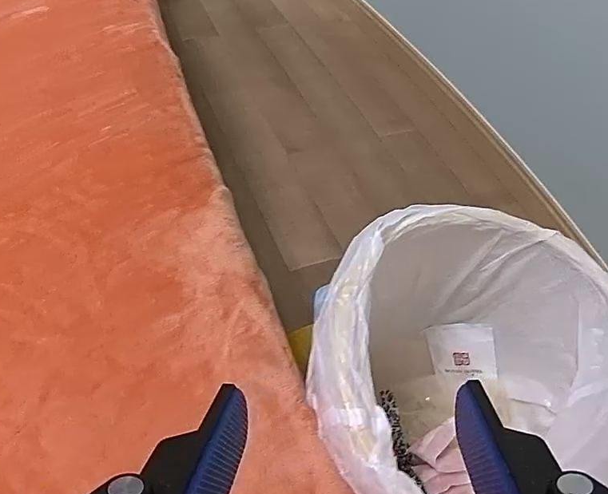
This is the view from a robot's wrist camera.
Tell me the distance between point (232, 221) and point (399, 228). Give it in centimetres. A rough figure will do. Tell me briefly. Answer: About 14 cm.
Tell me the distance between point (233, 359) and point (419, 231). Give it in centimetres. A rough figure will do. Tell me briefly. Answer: About 16 cm.
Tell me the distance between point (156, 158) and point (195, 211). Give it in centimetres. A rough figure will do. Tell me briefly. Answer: About 7 cm.
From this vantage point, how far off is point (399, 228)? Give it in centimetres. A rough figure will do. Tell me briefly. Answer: Roughly 33 cm from the viewpoint.
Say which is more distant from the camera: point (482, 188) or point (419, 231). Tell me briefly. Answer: Point (482, 188) is the more distant one.
